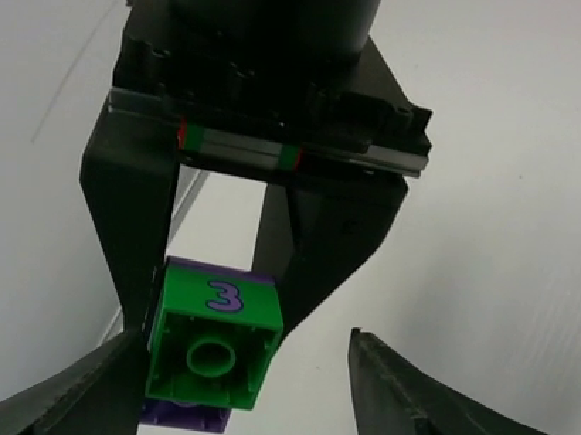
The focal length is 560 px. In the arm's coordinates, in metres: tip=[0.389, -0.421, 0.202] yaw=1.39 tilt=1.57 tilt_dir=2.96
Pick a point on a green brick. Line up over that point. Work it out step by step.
Green brick: pixel (217, 326)
Spot straight below the gripper: (246, 347)
Offset right in the image: about -0.004 m
Offset up in the image: about 0.004 m
Image right, in the arm's axes = (cos(yaw), sin(yaw)) = (cos(1.39), sin(1.39)) = (0.180, 0.984)
Image up, in the arm's axes = (-sin(yaw), cos(yaw)) = (-0.984, 0.180)
Move = offset right * image right + offset up * image up = -0.004 * (0.180, 0.984) + 0.004 * (-0.984, 0.180) = (-0.005, -0.003) m
Target = tip + move = (0.389, -0.421) + (-0.005, -0.003) = (0.384, -0.424) m
Distance to move = sqrt((-0.005)^2 + (-0.003)^2) = 0.006 m
Lined up to begin with (within 0.02 m)? 0.006 < 0.02, so yes
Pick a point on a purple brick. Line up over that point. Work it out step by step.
Purple brick: pixel (160, 413)
Spot straight below the gripper: (246, 347)
Offset right in the image: about -0.046 m
Offset up in the image: about 0.001 m
Image right, in the arm's axes = (cos(yaw), sin(yaw)) = (cos(1.39), sin(1.39)) = (0.180, 0.984)
Image up, in the arm's axes = (-sin(yaw), cos(yaw)) = (-0.984, 0.180)
Move = offset right * image right + offset up * image up = -0.046 * (0.180, 0.984) + 0.001 * (-0.984, 0.180) = (-0.009, -0.045) m
Target = tip + move = (0.389, -0.421) + (-0.009, -0.045) = (0.380, -0.466) m
Distance to move = sqrt((-0.009)^2 + (-0.045)^2) = 0.046 m
Lined up to begin with (within 0.02 m)? 0.046 >= 0.02, so no
